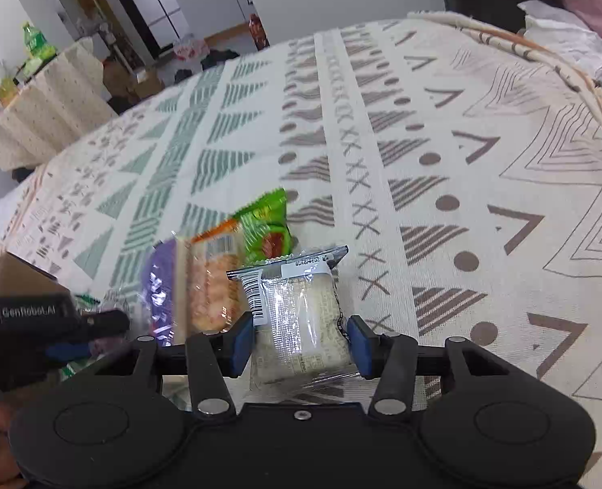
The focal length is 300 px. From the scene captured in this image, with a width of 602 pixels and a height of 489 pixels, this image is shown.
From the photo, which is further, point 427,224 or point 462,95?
point 462,95

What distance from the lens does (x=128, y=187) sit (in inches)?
13.39

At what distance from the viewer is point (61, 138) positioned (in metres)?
0.70

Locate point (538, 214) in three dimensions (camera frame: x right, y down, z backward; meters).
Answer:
(0.161, -0.021, -0.157)

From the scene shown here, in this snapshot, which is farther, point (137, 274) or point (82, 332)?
point (137, 274)

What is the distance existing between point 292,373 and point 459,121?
240 millimetres

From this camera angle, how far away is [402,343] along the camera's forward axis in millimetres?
88

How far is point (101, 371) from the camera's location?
0.213 ft

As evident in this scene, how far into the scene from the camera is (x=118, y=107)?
46.28 inches

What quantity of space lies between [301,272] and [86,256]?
294mm

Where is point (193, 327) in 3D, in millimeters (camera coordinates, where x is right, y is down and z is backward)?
(-65, 50, -171)

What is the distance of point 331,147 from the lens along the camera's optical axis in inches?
10.16

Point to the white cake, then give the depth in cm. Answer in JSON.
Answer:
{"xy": [306, 324], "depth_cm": 12.7}

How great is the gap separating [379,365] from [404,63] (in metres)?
0.34

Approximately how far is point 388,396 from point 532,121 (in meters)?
0.25

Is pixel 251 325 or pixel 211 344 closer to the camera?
pixel 211 344

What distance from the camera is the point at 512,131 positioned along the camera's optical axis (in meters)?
0.19

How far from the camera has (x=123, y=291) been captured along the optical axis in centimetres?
23.8
